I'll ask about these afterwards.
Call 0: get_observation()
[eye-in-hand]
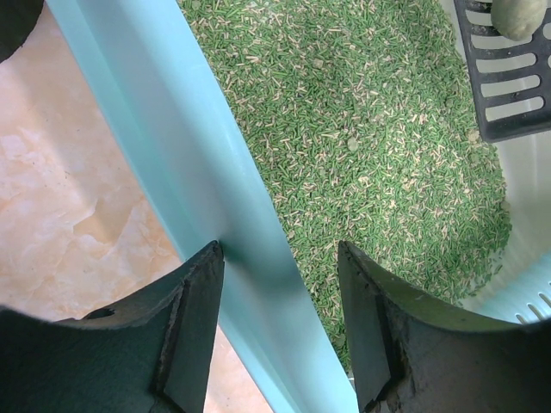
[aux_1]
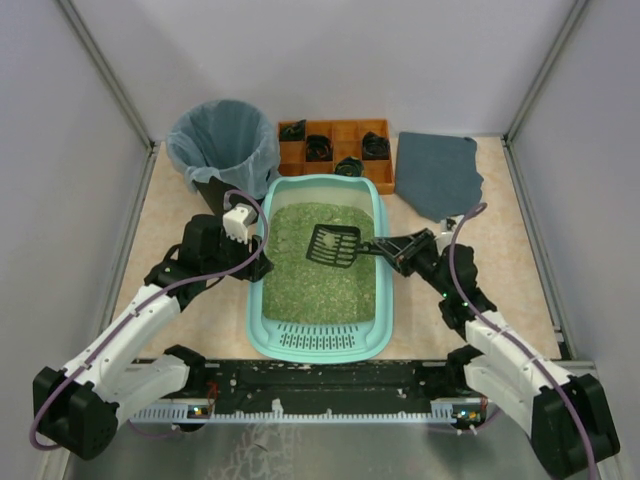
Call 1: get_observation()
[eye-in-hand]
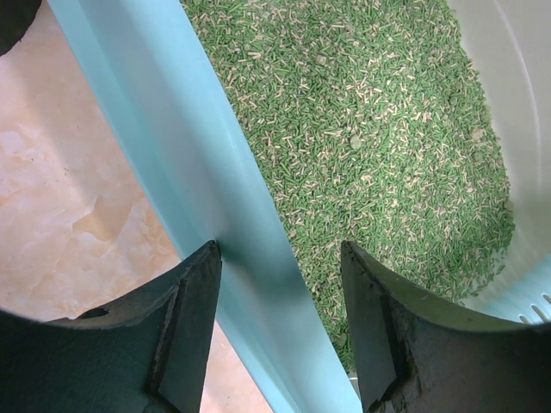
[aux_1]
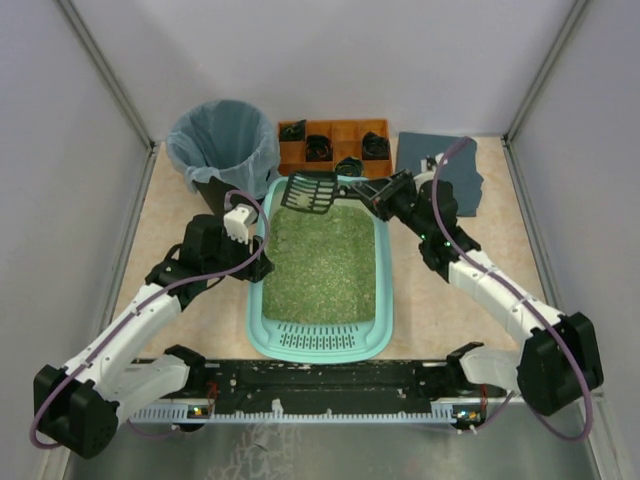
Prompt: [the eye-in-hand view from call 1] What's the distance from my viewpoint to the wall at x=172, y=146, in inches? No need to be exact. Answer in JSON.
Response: {"estimate_in": 6}

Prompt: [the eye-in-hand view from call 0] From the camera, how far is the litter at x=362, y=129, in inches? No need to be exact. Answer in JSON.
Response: {"estimate_in": 11}

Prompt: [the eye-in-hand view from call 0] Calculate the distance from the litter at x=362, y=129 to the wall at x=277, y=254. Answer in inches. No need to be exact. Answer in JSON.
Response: {"estimate_in": 7}

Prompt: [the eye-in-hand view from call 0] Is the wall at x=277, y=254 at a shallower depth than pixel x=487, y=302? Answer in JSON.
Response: {"estimate": true}

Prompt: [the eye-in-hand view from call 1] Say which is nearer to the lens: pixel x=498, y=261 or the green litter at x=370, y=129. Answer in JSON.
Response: {"estimate": "green litter at x=370, y=129"}

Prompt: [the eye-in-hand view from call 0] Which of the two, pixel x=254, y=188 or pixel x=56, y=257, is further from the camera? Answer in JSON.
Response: {"estimate": "pixel x=56, y=257"}

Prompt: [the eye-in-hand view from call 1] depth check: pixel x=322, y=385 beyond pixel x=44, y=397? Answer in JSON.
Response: {"estimate": true}

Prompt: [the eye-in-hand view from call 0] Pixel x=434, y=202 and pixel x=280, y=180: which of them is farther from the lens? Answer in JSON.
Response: {"estimate": "pixel x=434, y=202"}

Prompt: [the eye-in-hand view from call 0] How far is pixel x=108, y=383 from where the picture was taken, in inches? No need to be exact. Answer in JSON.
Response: {"estimate_in": 2}

